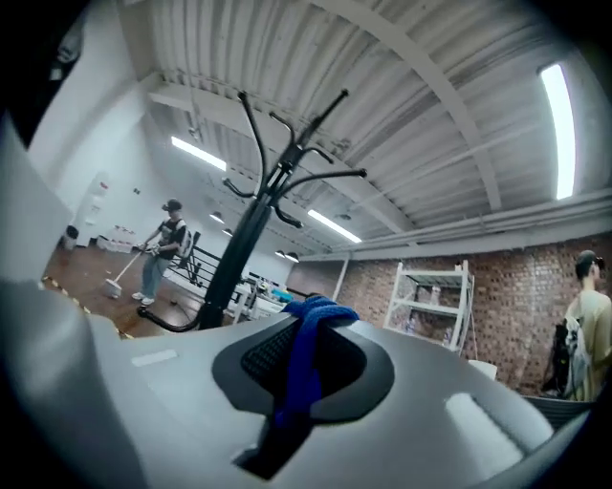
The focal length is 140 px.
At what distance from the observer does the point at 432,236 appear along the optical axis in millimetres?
2003

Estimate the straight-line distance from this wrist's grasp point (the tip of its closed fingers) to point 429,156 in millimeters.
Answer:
2175

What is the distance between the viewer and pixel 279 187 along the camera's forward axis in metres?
0.315

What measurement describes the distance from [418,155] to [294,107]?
1.645 meters

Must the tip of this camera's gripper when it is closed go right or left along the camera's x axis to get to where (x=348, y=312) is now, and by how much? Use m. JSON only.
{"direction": "right", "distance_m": 0.036}

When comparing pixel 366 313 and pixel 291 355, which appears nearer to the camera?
pixel 291 355

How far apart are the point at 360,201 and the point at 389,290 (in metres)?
1.945

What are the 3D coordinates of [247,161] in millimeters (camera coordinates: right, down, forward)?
(-1296, -1693, 2706)

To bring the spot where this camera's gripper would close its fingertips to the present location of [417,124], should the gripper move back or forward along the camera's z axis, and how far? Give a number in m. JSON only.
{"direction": "forward", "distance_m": 0.939}

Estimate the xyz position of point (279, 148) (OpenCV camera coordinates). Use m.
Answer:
(-0.382, -1.249, 1.721)

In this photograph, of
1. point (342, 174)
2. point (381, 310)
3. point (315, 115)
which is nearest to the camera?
point (342, 174)

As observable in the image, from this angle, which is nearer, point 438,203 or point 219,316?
point 219,316

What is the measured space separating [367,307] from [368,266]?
101.5 centimetres

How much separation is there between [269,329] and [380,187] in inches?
101.77

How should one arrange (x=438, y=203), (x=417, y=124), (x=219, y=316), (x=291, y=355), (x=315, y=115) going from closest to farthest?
1. (x=291, y=355)
2. (x=219, y=316)
3. (x=417, y=124)
4. (x=315, y=115)
5. (x=438, y=203)

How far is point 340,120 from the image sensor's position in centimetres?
141.2

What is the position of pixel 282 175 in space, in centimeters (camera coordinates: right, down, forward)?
(-4.4, -11.5, 23.5)

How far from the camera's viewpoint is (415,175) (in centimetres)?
160.5

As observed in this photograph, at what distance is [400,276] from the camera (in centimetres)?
199.1

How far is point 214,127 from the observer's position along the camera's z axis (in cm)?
195.2

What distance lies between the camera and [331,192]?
9.070 ft

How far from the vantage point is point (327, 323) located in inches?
3.37

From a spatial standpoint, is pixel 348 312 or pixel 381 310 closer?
pixel 348 312

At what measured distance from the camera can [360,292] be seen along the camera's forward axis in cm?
336.2

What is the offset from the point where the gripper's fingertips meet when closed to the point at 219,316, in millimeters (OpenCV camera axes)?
(-177, 104, 145)

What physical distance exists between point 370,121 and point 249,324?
1998 millimetres

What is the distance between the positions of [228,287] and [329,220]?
8.150 ft
